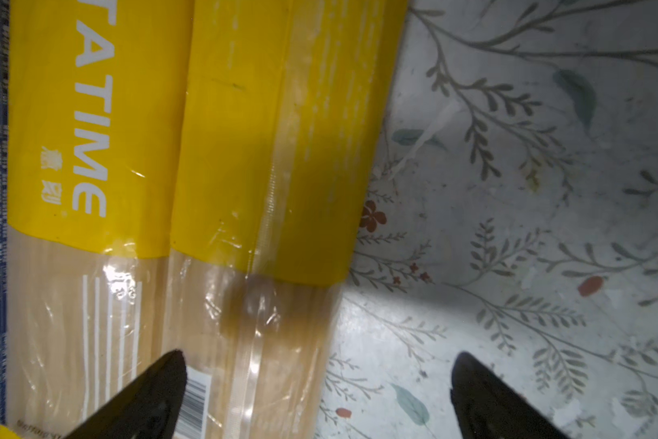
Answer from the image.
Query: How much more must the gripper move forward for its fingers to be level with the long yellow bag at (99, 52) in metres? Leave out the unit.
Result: 0.054
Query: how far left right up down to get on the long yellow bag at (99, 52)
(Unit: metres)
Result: 0.085 left, then 0.093 up
